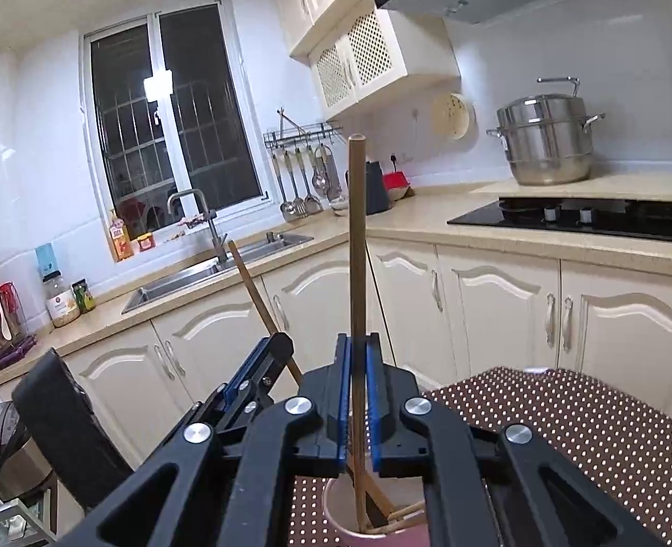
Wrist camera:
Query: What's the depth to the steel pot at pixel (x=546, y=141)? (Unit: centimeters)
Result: 67.6 centimeters
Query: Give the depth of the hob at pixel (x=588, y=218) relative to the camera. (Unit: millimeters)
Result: 554 millimeters
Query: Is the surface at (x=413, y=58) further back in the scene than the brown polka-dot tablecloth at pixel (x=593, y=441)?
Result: Yes
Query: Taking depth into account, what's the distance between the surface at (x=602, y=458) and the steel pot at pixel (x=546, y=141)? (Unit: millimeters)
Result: 772 millimeters
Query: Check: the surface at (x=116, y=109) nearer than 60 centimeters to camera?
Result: No
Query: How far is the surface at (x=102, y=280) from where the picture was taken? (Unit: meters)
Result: 1.349 meters
